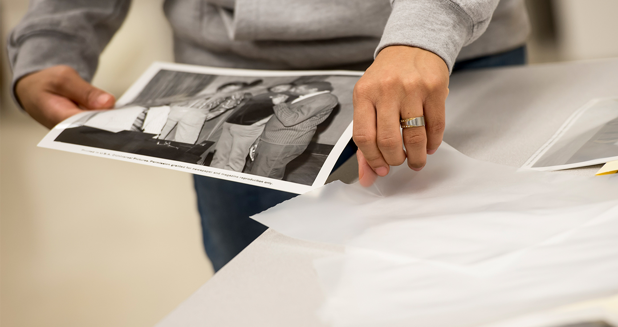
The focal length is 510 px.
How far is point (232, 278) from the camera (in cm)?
27.4
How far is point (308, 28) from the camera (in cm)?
46.3
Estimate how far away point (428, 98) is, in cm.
33.4
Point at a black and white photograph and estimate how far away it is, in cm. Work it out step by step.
Location: (225, 124)
Opposite edges: (52, 130), (351, 122)
Size in the image = √((351 - 52)² + (130 - 122)²) = 299 px
True size ≈ 24.0 cm
Distance = focal length × true size / size in the image = 510 × 24.0 / 299 = 40.9 cm
